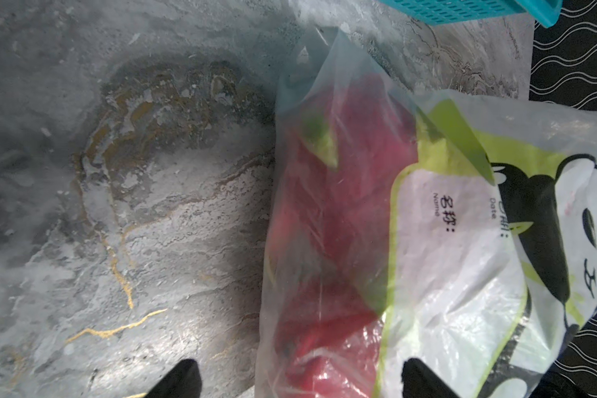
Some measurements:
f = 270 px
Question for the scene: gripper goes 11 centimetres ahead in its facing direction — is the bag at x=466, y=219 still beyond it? nope
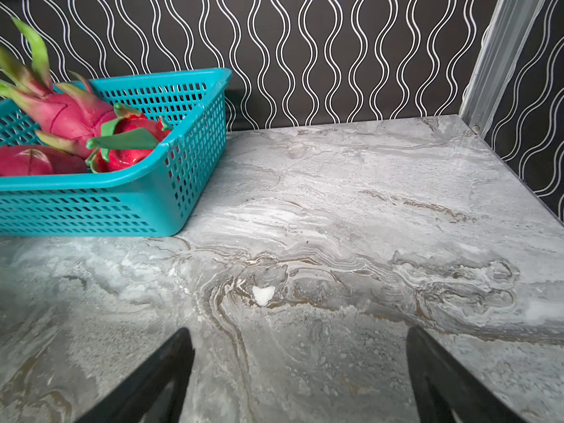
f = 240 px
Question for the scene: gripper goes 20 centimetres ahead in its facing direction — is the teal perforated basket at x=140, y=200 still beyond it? nope
